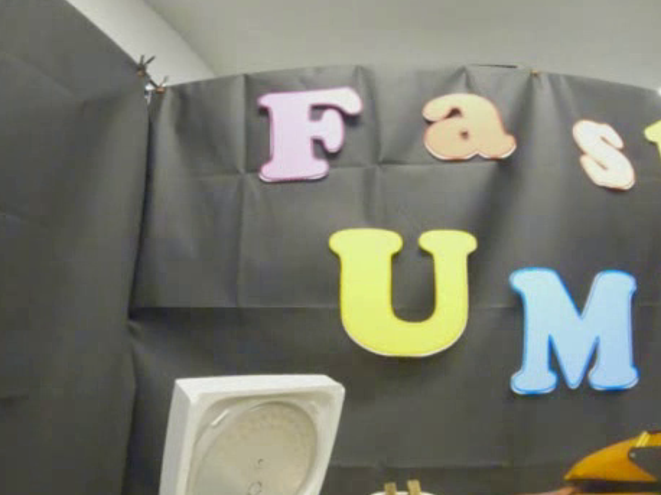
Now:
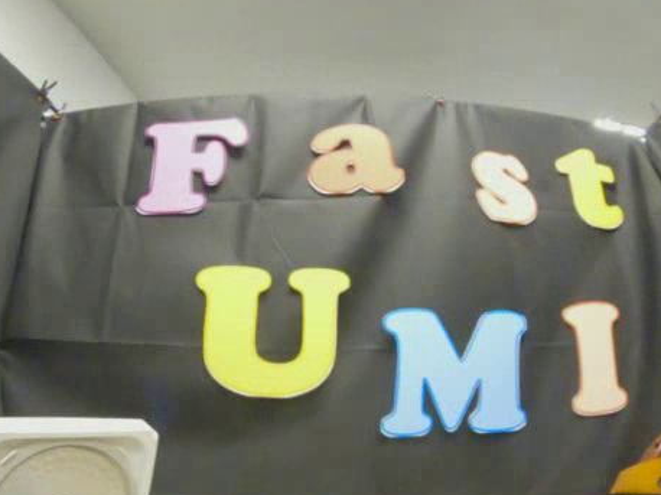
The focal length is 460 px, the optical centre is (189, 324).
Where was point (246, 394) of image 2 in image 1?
[385, 354]
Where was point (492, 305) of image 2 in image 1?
[605, 265]
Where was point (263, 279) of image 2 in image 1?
[394, 241]
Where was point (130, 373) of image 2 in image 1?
[268, 336]
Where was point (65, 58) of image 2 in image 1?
[153, 36]
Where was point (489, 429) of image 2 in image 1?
[607, 386]
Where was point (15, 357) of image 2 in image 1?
[144, 326]
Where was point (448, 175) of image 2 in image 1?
[552, 142]
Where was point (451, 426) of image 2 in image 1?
[573, 383]
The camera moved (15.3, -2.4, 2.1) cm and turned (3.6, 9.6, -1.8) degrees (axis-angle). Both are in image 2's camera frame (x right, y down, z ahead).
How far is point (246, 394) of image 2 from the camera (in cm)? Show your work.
In image 1: (385, 354)
Lens distortion: too large to triangulate
Depth: about 103.4 cm
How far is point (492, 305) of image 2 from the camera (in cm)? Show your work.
In image 1: (605, 265)
Lens distortion: too large to triangulate
Depth: about 93.4 cm
